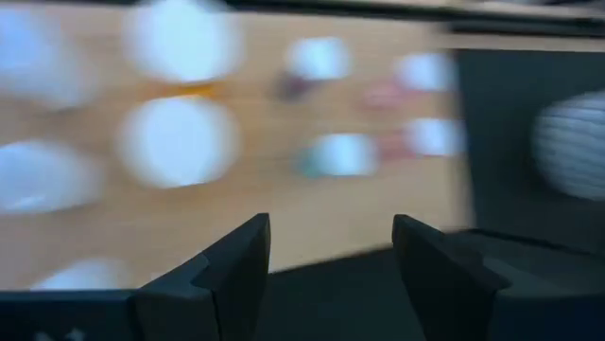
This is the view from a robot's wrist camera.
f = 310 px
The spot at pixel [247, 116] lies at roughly 22.6 centimeters from the camera.
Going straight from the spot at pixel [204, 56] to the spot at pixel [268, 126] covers 8.3 centimeters.
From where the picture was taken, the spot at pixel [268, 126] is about 23.1 centimeters away.
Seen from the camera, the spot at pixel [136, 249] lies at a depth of 19.9 centimeters.
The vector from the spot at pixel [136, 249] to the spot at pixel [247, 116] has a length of 11.7 centimeters.
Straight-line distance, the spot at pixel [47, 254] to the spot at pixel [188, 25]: 16.0 centimeters.
